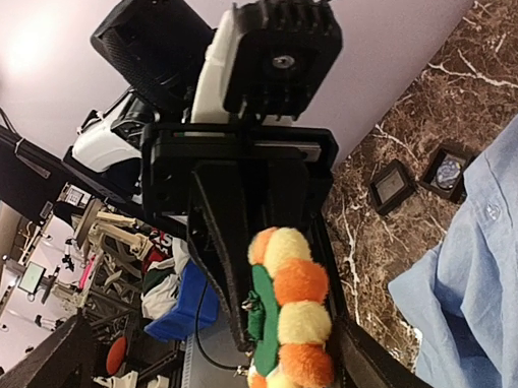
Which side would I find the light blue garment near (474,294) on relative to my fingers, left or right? right
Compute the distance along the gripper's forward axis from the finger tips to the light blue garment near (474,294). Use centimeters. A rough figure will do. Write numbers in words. nine centimetres
